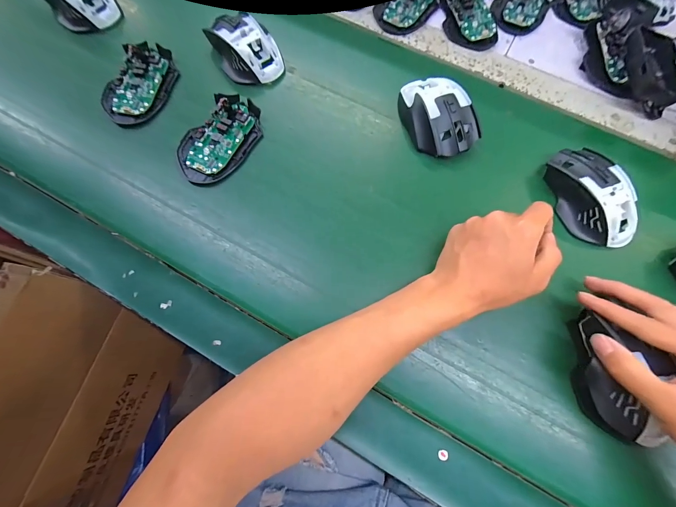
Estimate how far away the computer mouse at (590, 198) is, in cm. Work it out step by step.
Opposite edges: (590, 149), (590, 243)
Physical size: about 10.0 cm
Apparent size = 243 - 149 = 94 px
Focal length: about 300 px
Depth = focal length * physical size / apparent size = 300 * 10.0 / 94 = 31.9 cm
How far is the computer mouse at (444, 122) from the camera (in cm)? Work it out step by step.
Opposite edges: (399, 117), (477, 117)
Physical size: about 9.1 cm
Apparent size = 477 - 399 = 78 px
Depth = focal length * physical size / apparent size = 300 * 9.1 / 78 = 35.0 cm
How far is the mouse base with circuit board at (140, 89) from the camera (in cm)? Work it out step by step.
Opposite edges: (158, 44), (122, 127)
Physical size: about 11.0 cm
Apparent size = sqrt((158 - 122)^2 + (127 - 44)^2) = 90 px
Depth = focal length * physical size / apparent size = 300 * 11.0 / 90 = 36.7 cm
